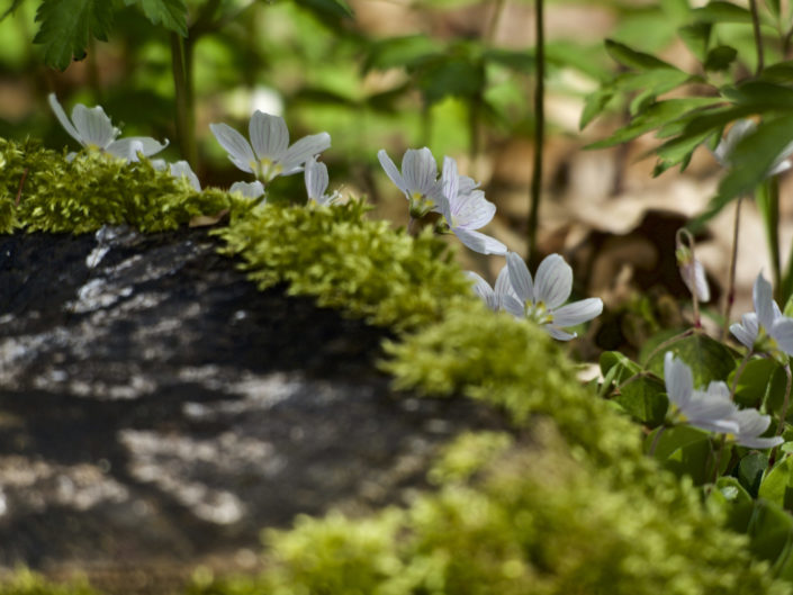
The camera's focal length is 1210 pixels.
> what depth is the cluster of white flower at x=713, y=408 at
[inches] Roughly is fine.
8 in
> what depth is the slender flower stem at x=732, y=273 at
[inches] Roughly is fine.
11 in
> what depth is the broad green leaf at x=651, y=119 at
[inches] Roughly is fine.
10 in
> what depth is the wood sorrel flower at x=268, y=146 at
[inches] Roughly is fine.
9 in
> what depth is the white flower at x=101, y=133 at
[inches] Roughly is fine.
9 in
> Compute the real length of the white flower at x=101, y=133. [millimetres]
22 mm
